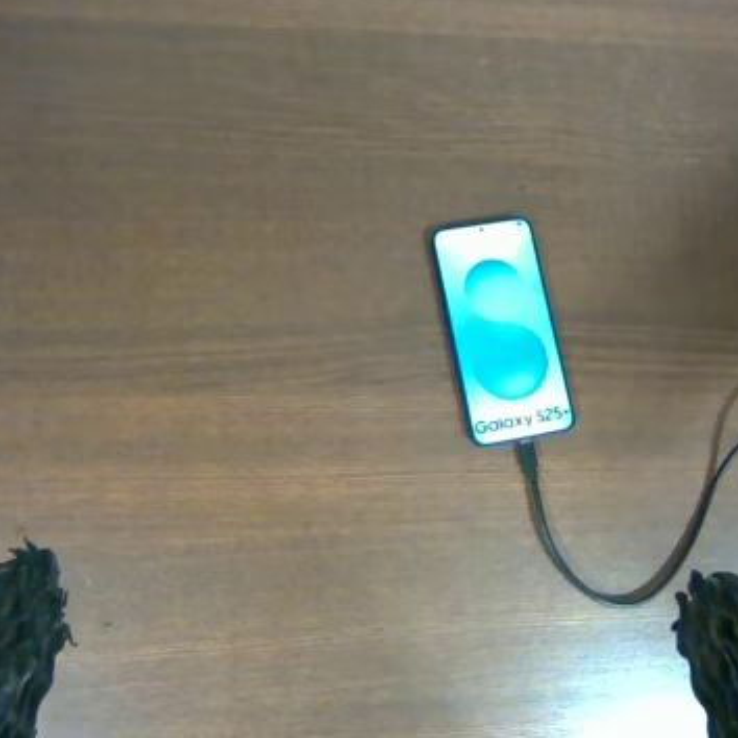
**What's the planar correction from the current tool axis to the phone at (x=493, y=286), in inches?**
The alignment correction needed for the phone at (x=493, y=286) in the gripper's own frame is 3.1 in right and 3.7 in down.

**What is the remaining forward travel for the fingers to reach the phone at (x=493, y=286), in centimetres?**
39.4 cm ahead.

